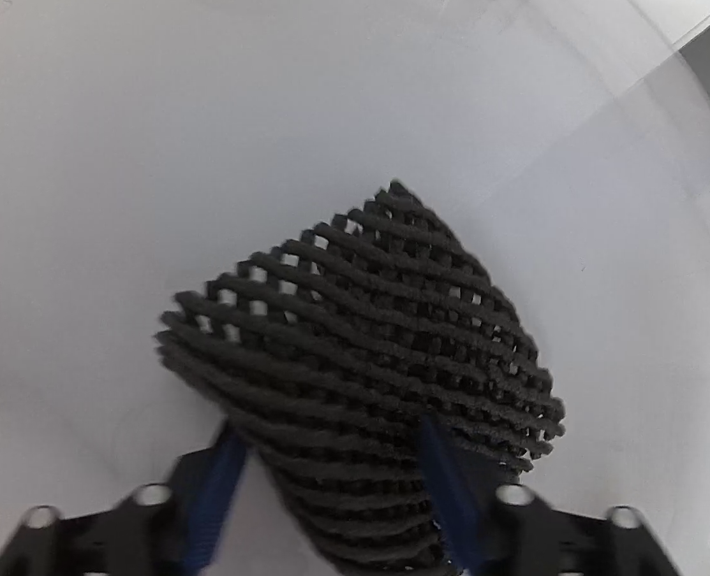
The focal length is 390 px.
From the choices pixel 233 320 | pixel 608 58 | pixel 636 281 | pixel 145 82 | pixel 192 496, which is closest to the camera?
pixel 192 496

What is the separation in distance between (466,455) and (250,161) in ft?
0.409

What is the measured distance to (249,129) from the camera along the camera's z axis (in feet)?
0.477

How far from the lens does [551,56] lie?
0.211 meters

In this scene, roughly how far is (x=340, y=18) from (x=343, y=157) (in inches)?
3.74

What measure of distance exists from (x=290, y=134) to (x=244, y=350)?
3.74 inches

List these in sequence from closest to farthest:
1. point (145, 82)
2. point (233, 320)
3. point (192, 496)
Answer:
point (192, 496), point (233, 320), point (145, 82)

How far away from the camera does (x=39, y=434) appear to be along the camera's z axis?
0.100 meters

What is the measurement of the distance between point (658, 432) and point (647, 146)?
19.9 cm

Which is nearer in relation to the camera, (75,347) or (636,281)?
(75,347)

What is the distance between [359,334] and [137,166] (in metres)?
0.109

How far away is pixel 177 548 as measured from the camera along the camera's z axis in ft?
0.186

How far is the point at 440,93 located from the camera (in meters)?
0.173

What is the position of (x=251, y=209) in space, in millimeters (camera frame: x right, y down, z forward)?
(-37, -29, 138)

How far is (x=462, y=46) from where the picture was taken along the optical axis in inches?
7.39

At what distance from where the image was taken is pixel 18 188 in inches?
4.62

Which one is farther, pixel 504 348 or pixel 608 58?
pixel 608 58

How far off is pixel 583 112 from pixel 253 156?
0.204 m

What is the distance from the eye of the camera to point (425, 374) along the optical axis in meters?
0.107

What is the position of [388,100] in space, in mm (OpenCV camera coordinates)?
(16, -85, 164)

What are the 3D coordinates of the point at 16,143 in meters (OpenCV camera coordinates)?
(-0.152, -0.072, 0.121)

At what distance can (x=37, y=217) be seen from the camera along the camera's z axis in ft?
0.385
